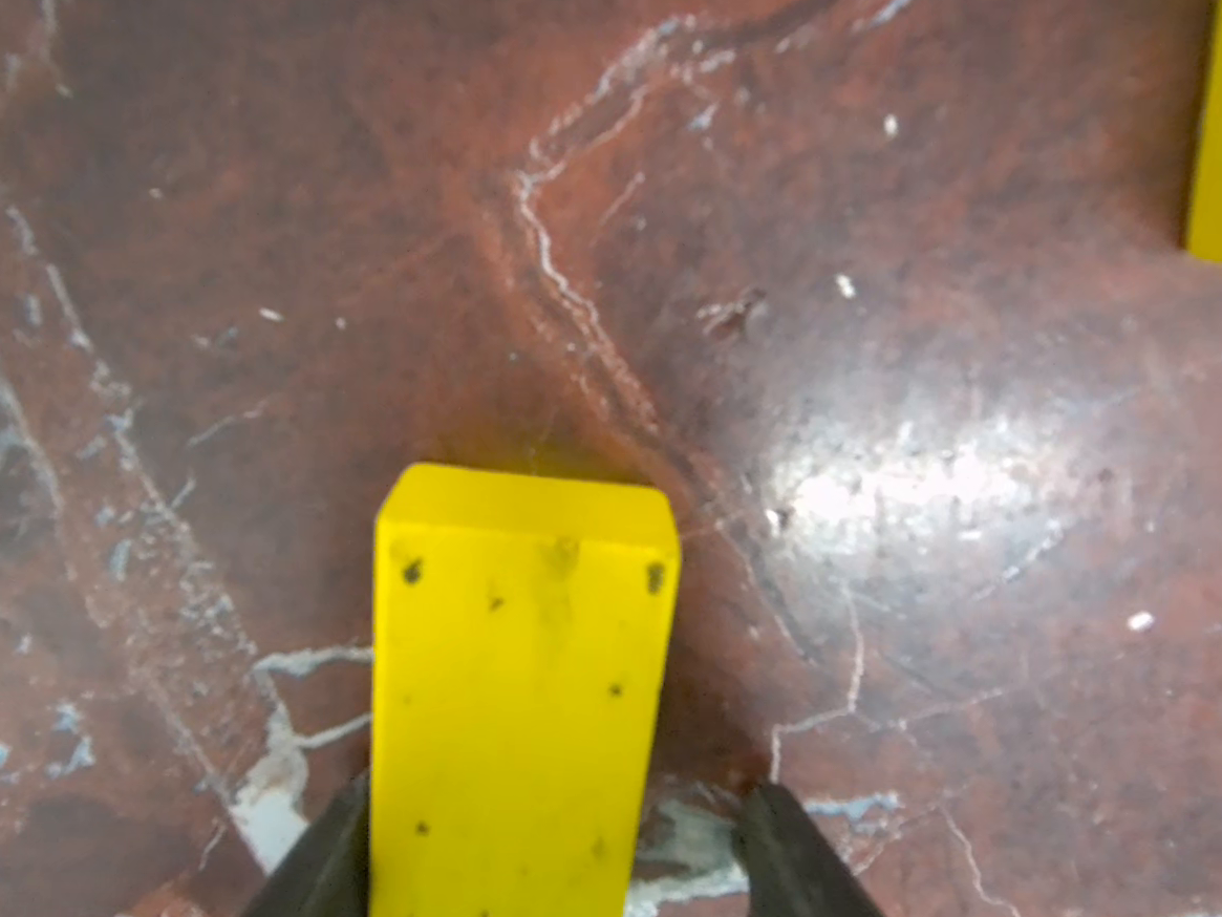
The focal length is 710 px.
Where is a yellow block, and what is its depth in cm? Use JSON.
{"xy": [526, 573], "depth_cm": 6.9}
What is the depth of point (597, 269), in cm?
7.6
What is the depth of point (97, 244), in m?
0.076
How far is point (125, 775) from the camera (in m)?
0.096
